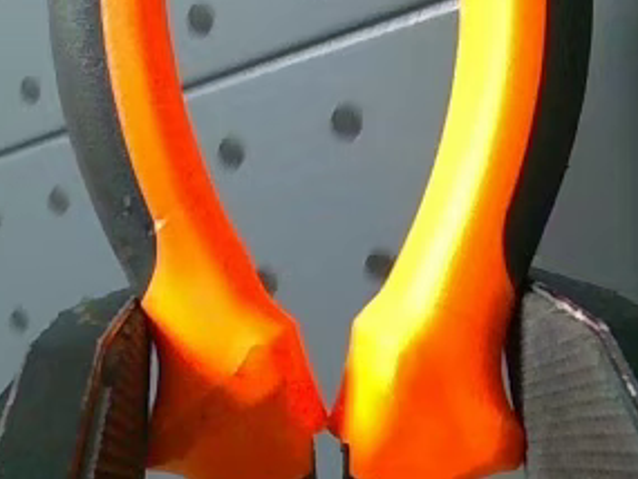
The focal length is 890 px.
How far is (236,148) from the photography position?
0.168 m

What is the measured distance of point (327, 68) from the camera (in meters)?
0.155

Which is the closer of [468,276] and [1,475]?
[1,475]

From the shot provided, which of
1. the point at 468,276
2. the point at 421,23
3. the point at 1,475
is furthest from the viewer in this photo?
the point at 421,23

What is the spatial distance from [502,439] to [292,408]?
0.070ft

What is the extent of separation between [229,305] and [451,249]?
22 millimetres

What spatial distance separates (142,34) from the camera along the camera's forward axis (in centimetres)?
8.3

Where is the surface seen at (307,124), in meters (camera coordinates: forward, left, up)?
(0.159, 0.002, 0.021)

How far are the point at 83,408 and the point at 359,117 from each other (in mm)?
95

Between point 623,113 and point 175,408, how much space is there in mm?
82

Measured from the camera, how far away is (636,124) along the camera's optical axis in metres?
0.133

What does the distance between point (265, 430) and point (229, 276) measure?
16mm

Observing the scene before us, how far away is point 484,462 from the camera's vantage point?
9.0cm

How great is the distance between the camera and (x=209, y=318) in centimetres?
8.6

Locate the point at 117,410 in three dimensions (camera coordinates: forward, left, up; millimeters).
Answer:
(75, 17, -15)

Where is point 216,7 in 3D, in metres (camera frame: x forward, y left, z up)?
(0.163, 0.019, 0.043)

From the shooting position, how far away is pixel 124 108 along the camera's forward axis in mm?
83

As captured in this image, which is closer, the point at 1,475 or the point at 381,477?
the point at 1,475

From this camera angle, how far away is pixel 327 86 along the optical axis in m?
0.155

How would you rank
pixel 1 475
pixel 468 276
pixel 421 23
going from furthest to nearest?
pixel 421 23
pixel 468 276
pixel 1 475

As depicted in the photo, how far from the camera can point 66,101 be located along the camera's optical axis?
0.085 metres

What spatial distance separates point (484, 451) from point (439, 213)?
0.080 feet

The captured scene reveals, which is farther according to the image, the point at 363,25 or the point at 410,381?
the point at 363,25
